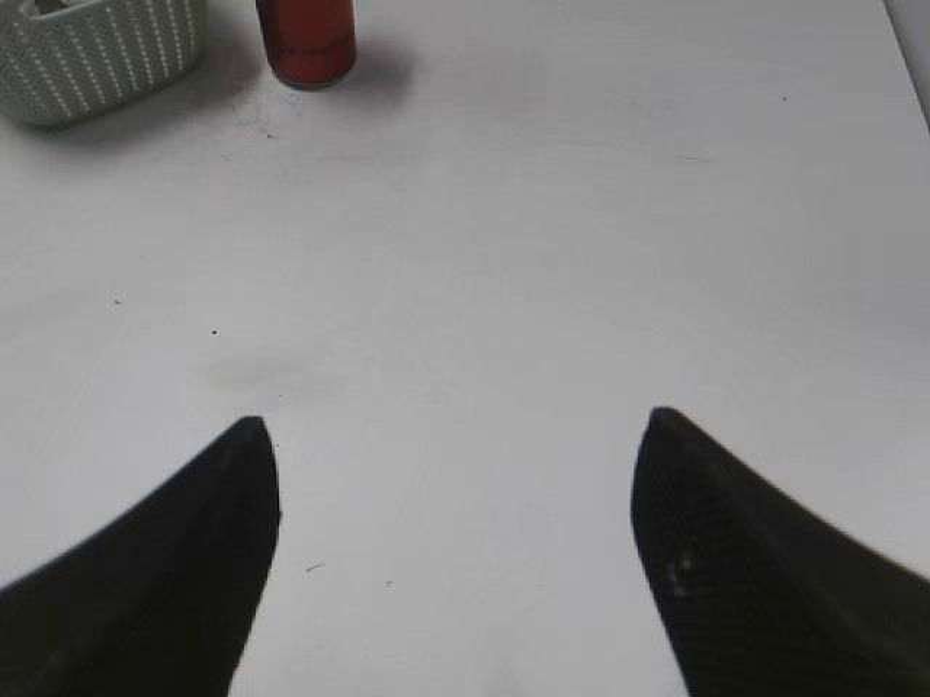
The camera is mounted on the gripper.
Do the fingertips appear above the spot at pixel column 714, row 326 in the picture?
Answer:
no
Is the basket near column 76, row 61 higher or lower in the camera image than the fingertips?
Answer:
higher
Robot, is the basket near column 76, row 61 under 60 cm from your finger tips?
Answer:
yes
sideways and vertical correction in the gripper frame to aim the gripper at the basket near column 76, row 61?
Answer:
19.4 cm left / 4.2 cm up
